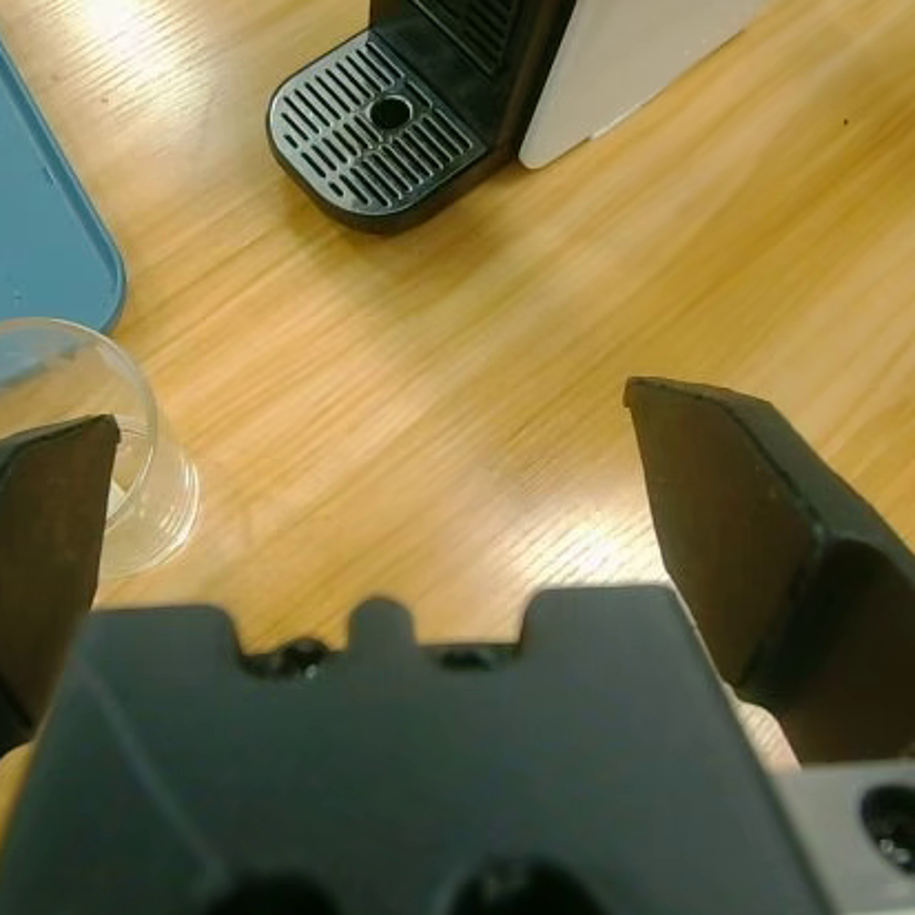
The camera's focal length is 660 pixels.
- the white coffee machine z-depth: 0.228 meters
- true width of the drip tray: 0.084 meters
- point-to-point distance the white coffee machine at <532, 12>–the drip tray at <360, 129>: 0.085 meters
